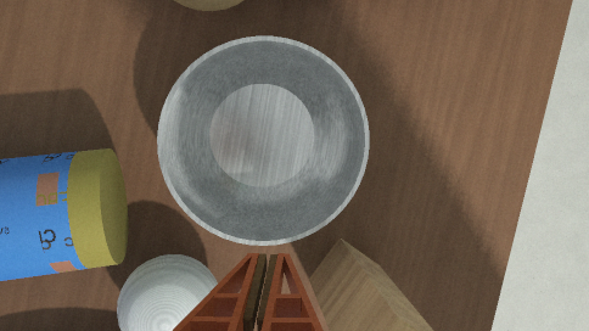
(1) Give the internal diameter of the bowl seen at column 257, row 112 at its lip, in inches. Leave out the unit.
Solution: 4
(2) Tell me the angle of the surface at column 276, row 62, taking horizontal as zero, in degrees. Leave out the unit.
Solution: 50
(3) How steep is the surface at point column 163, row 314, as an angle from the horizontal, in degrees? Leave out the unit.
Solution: 11
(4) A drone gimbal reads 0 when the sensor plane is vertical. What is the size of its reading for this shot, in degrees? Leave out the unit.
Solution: 80
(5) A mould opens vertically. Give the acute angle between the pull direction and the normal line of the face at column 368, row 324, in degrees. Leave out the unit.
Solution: 90
